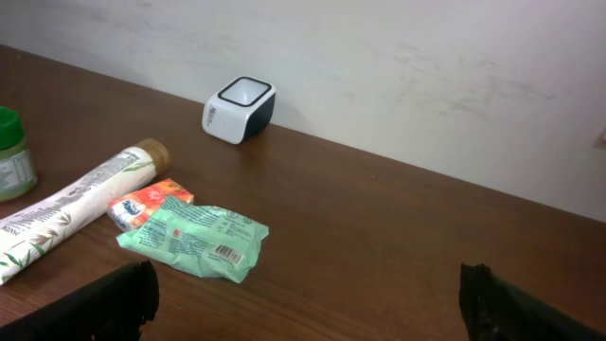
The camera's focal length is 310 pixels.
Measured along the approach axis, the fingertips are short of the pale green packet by 6.5 inches.
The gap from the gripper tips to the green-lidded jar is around 14.7 inches.
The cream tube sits 11.5 inches from the gripper's fingertips.
